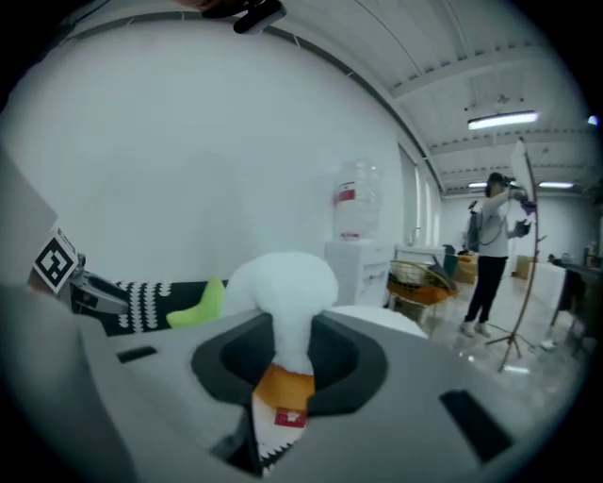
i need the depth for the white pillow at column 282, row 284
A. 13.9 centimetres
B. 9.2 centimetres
B
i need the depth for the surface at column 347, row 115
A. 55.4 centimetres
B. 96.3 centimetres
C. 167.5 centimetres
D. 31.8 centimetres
B
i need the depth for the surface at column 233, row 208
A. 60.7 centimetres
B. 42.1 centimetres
A
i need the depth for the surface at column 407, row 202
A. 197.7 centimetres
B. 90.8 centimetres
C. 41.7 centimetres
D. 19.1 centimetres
A
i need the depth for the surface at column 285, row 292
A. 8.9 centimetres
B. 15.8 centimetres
A
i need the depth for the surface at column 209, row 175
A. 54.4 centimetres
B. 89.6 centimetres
A
